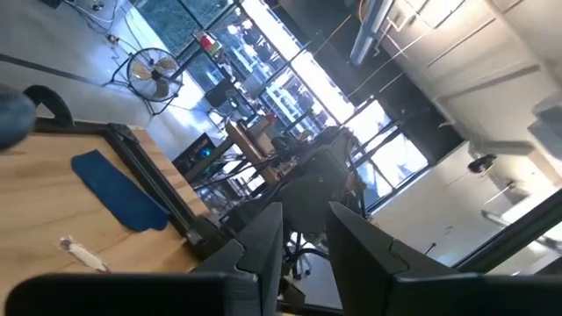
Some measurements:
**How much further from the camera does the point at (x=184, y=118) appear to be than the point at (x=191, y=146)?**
1.31 m

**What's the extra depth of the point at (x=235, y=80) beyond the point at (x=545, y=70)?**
1.80 m

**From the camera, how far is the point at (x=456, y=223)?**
4.28 m

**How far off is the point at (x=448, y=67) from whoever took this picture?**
3.64 m

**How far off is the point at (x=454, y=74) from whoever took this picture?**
3.64 m

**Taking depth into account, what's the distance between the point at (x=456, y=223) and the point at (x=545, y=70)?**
2.51 m

